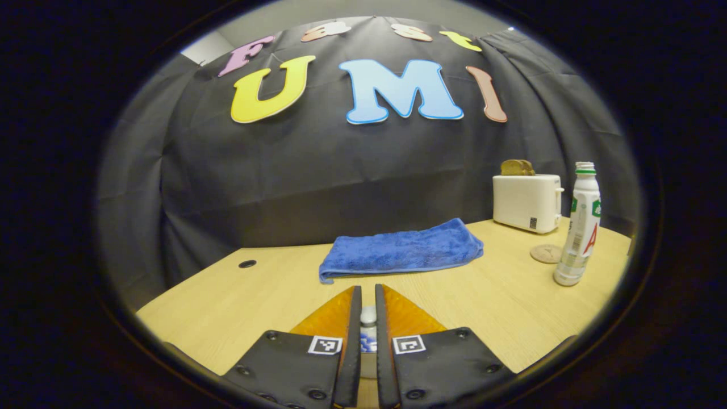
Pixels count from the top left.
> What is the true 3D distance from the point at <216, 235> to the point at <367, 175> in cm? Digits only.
67.0
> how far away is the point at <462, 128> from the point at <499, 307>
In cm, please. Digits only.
58.0
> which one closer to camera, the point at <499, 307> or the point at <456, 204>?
point at <499, 307>
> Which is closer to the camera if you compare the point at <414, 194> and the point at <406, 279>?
point at <406, 279>
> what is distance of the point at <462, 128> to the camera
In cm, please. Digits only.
48.3
